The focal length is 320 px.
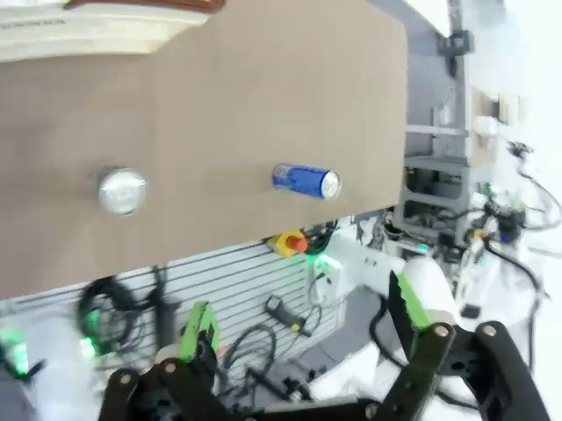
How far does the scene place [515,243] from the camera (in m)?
0.770

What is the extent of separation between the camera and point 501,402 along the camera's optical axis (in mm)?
66

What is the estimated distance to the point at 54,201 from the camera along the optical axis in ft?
1.166

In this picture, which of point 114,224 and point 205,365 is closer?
point 205,365

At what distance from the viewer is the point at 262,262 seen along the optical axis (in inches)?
32.79

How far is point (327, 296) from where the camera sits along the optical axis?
1006mm

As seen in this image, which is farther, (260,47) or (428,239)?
(428,239)

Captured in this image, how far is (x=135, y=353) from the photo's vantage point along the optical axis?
2.013 feet

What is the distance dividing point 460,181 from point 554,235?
1.677 meters

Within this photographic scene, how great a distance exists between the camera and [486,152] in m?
2.309

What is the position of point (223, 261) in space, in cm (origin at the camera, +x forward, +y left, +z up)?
(74.8, 15.4, -8.8)

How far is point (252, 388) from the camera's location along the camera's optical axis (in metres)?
0.825

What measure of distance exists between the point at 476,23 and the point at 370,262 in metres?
4.031

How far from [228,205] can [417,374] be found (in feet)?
1.681

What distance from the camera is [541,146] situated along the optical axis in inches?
110.06

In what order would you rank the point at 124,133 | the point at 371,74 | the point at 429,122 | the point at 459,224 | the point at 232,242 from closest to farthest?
the point at 124,133, the point at 232,242, the point at 371,74, the point at 459,224, the point at 429,122

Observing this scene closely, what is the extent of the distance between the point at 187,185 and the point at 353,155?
1.479ft

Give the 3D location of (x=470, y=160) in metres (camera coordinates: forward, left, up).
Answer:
(2.113, -1.395, 0.490)

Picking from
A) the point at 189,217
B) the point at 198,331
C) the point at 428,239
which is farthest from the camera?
the point at 428,239

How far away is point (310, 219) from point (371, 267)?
26.5 centimetres

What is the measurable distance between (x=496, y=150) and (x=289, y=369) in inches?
107.56

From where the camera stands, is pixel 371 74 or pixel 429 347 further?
pixel 371 74

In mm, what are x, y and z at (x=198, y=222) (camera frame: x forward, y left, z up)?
(529, 152, 5)
